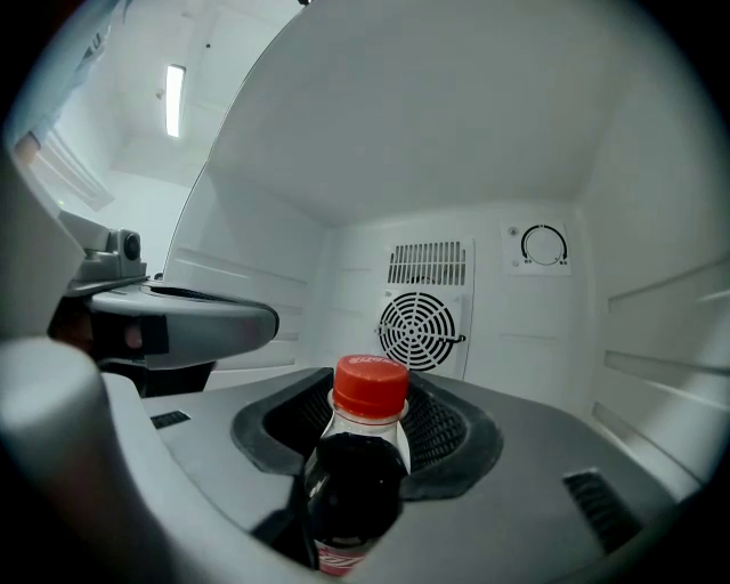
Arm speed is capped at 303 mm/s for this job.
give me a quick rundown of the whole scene The wrist camera is looking into a white, fridge-like compartment with a round black vent and a dial on the back wall. A bottle with a red cap and dark liquid sits between the dark gripper pads in the foreground. On the left, outside the compartment, there's another grey device and a bright ceiling light.
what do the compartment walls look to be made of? Smooth white plastic
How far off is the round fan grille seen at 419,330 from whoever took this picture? approximately 18.4 centimetres
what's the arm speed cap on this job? 303 mm/s
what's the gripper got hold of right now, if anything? A bottle of dark soda
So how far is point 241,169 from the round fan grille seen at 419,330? approximately 27.3 centimetres
